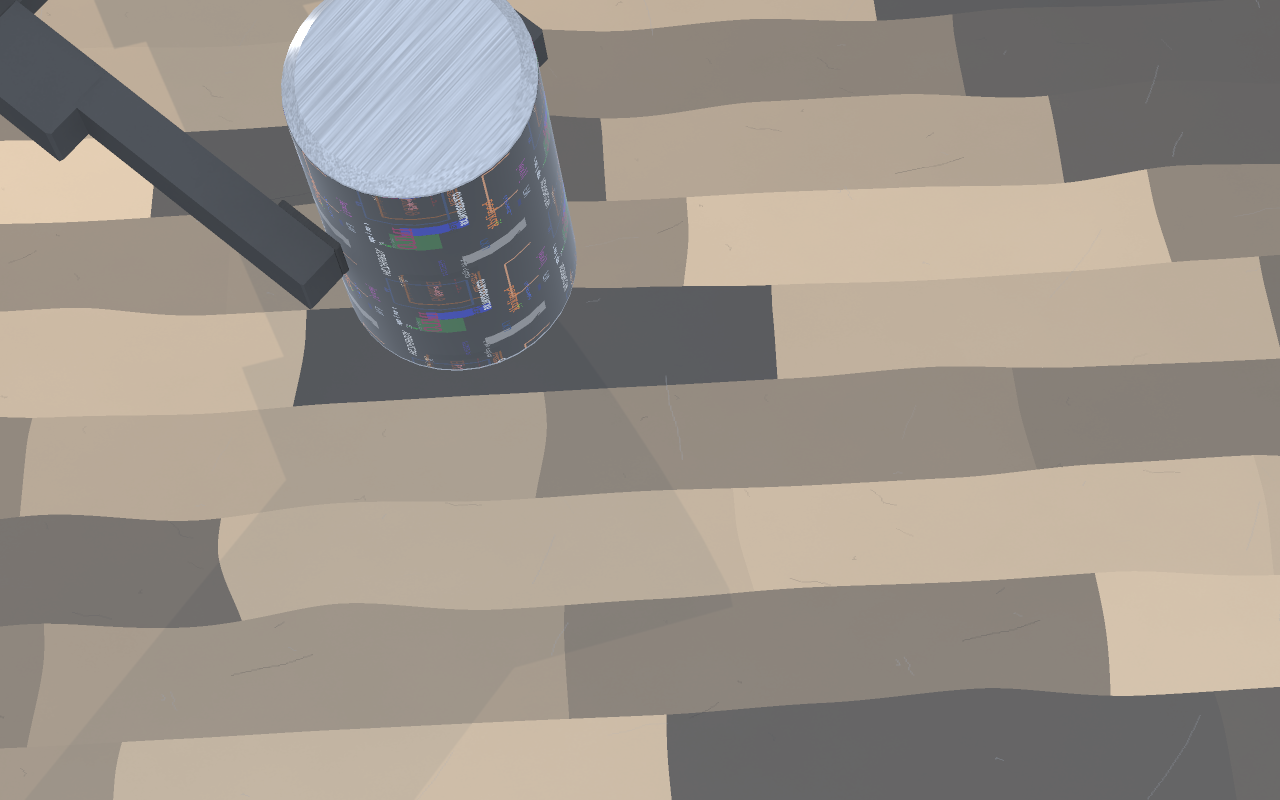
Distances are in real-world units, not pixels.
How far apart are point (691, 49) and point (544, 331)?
321mm

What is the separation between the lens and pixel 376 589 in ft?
3.713

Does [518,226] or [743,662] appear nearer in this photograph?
[518,226]

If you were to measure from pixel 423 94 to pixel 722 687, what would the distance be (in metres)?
0.251

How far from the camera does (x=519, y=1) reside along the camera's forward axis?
1348mm

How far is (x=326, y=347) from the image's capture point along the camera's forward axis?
1.213m

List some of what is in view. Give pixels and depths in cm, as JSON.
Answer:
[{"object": "can", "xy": [434, 173], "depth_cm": 91.8}]

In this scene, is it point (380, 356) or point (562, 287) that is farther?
point (380, 356)

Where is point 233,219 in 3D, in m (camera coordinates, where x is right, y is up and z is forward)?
(-0.108, 0.048, 0.975)

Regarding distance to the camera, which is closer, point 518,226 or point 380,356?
point 518,226

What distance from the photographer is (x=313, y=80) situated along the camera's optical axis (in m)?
0.930

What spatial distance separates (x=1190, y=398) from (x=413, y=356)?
292 mm

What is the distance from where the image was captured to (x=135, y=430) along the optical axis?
1186 mm

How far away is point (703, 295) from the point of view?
48.32 inches

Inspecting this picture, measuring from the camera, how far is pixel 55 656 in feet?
3.657

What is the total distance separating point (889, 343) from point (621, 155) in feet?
0.439

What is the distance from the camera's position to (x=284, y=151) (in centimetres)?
128.8

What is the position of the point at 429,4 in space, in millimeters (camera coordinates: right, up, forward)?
(-54, 101, 936)
